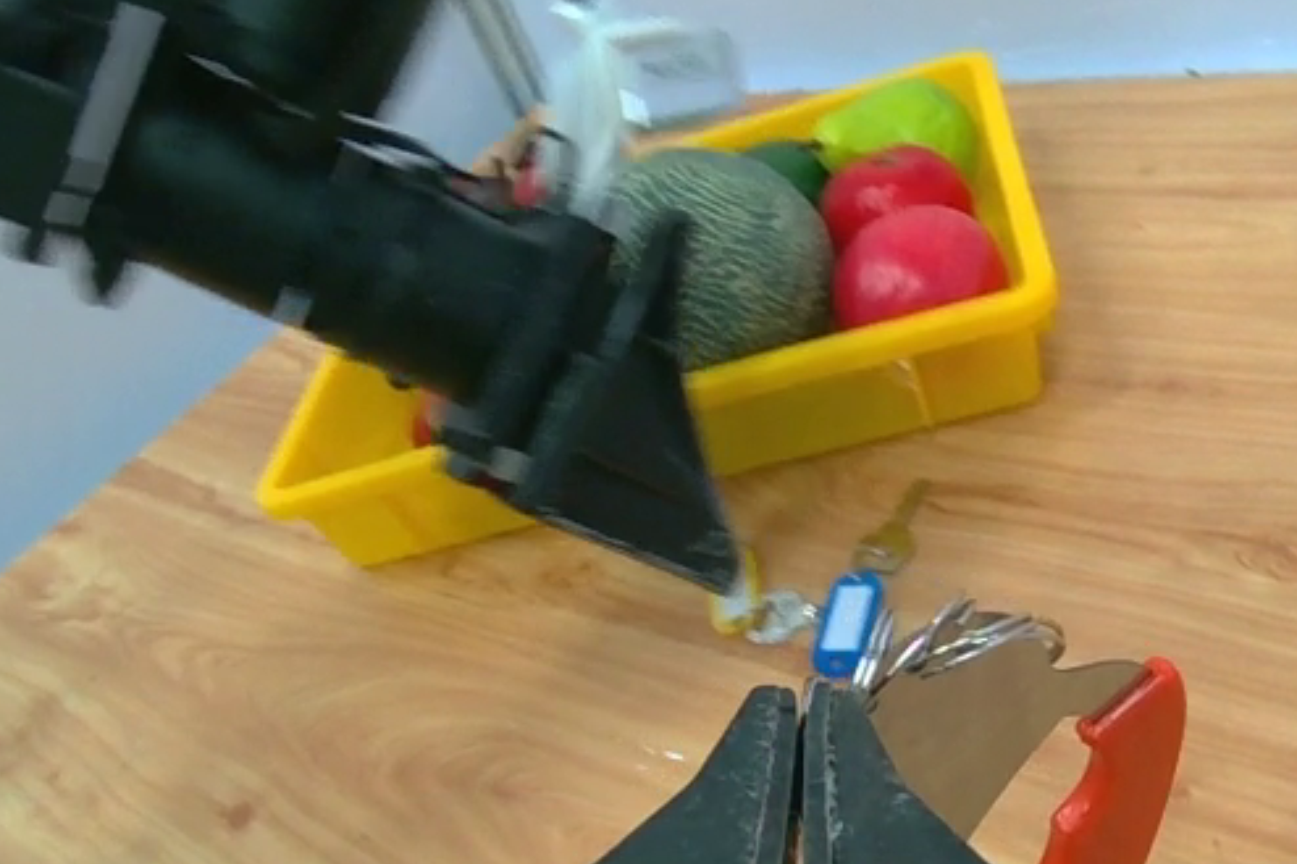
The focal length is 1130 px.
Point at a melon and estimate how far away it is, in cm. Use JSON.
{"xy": [757, 242], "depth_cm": 46.3}
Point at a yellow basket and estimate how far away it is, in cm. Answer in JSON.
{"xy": [920, 371], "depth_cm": 46.5}
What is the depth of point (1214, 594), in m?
0.39
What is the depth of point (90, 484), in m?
0.75
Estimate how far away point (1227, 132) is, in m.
0.59
